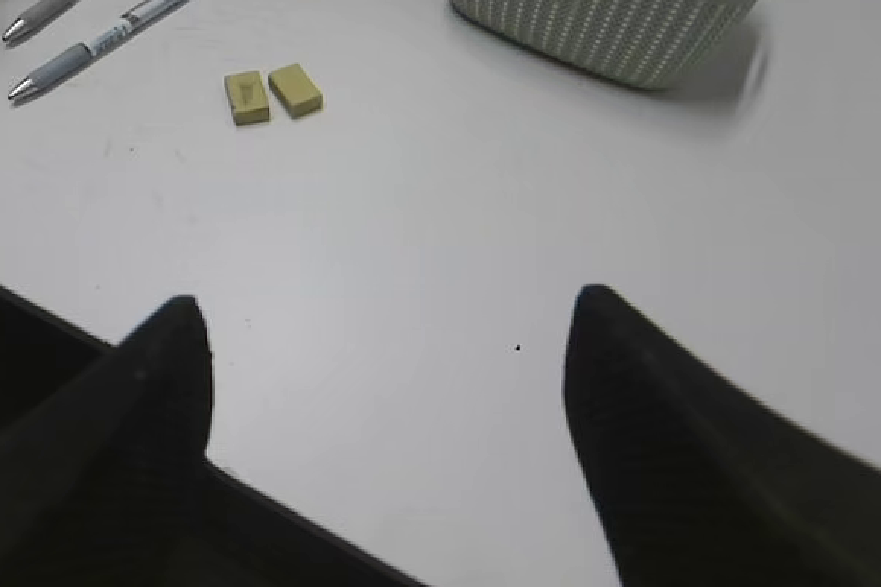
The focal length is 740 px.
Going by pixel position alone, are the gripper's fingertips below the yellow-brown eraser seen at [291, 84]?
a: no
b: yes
b: yes
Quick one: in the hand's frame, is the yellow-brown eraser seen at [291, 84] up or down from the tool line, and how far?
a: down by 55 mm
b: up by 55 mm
a: down by 55 mm
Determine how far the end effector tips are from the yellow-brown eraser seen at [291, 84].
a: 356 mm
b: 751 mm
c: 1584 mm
a: 356 mm
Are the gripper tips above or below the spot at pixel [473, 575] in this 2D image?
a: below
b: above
b: above
